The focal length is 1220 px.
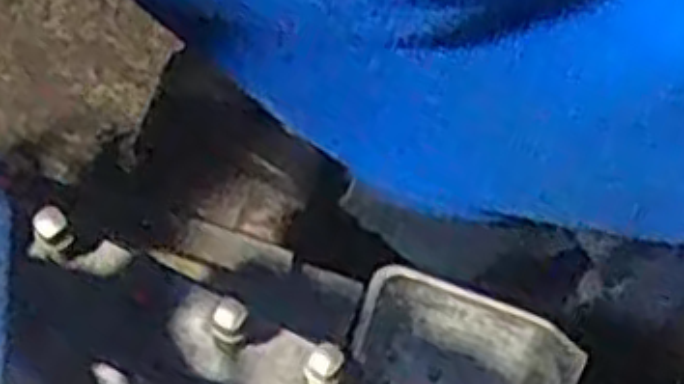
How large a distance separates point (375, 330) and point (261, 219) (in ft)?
0.305

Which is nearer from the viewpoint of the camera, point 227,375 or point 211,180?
point 227,375

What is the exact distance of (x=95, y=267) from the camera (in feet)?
1.560

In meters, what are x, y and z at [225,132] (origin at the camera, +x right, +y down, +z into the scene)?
(-0.068, -0.035, 0.702)

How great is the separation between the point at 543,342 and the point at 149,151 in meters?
0.257

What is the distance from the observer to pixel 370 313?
69.6 cm

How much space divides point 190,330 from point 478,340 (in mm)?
282

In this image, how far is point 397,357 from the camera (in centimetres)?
69.2

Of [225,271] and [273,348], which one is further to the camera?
[225,271]

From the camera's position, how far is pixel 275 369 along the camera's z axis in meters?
0.463

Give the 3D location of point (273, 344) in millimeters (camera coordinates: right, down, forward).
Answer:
(-26, 59, 466)

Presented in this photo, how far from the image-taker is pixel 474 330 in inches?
28.07

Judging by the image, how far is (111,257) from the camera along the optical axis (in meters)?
0.478

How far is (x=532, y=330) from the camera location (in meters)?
0.720

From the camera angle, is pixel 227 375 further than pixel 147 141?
No

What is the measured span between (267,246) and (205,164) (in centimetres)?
5.9

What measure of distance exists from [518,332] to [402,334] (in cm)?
7.0

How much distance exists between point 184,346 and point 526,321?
30.7 centimetres

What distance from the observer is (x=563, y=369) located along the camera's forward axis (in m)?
0.748

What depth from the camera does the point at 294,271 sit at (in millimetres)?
692

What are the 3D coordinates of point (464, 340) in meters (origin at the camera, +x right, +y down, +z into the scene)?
(0.071, 0.086, 0.711)
